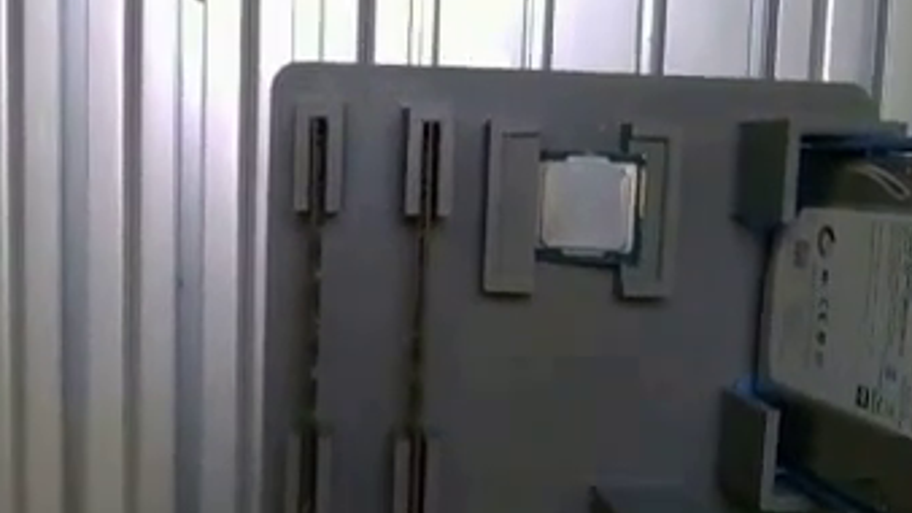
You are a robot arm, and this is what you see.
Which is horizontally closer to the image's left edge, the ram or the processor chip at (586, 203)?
The ram
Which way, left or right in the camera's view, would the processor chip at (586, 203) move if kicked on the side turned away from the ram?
Left
